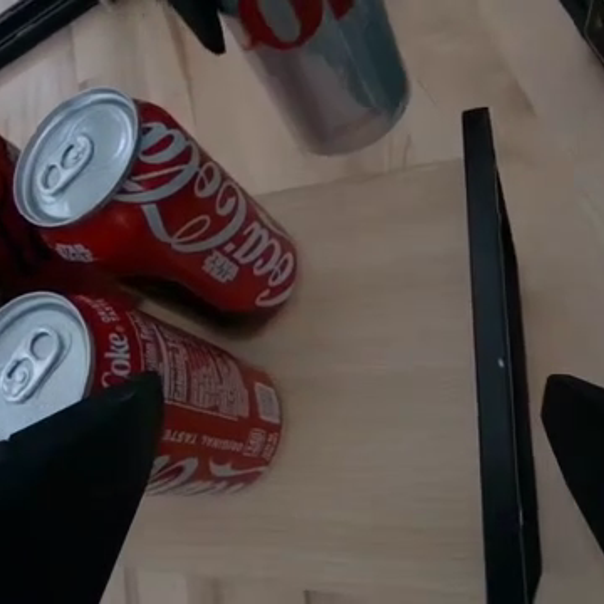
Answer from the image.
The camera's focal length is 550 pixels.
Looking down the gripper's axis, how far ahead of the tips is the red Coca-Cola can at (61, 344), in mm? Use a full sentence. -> Projected onto the approach axis, the distance from the fingertips to the red Coca-Cola can at (61, 344) comes to 46 millimeters.
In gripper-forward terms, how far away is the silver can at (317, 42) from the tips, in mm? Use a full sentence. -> The forward distance from the fingertips along the gripper's pointing direction to the silver can at (317, 42) is 138 millimeters.
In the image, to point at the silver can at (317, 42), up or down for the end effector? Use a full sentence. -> Aiming the end effector at the silver can at (317, 42) requires, in the camera image, a move up.
